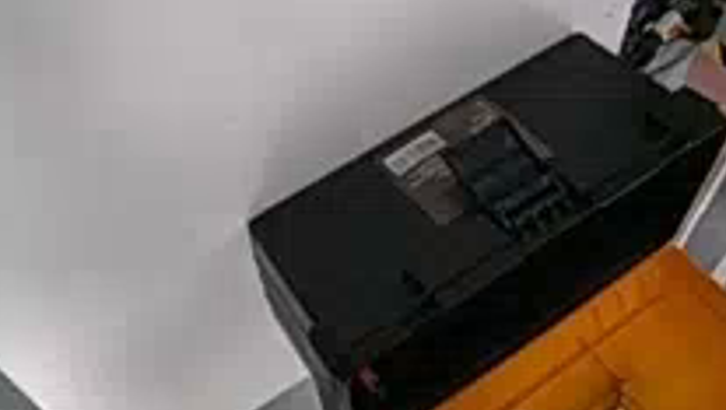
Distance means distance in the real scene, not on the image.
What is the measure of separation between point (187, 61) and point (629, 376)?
19.45 inches

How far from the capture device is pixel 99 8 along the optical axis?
361 mm

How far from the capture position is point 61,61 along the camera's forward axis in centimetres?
36.9

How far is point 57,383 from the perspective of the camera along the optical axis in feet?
1.83

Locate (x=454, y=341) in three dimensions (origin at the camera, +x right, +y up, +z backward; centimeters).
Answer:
(7.8, -11.9, -67.6)

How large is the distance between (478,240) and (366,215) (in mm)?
81

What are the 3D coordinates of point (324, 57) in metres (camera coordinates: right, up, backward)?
(-0.025, 0.095, -0.486)

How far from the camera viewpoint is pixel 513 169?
21.61 inches

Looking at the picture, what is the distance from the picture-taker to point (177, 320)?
59.3cm

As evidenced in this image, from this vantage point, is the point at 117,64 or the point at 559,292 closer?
the point at 117,64

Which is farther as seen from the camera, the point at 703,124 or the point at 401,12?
the point at 703,124

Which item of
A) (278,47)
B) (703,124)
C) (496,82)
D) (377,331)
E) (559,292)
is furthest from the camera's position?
(559,292)

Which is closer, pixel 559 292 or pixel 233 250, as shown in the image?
pixel 233 250

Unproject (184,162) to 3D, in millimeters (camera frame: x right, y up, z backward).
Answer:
(-113, 27, -474)

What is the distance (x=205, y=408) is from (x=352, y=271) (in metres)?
0.30

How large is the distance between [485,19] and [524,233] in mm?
162

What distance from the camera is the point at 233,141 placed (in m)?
0.49

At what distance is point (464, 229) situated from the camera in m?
0.53

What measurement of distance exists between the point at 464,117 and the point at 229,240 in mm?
203

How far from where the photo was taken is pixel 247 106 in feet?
1.55

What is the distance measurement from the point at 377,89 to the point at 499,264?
5.87 inches

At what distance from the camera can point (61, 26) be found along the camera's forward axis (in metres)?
0.36

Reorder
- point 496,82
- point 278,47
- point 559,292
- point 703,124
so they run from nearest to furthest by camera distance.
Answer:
point 278,47 < point 703,124 < point 496,82 < point 559,292
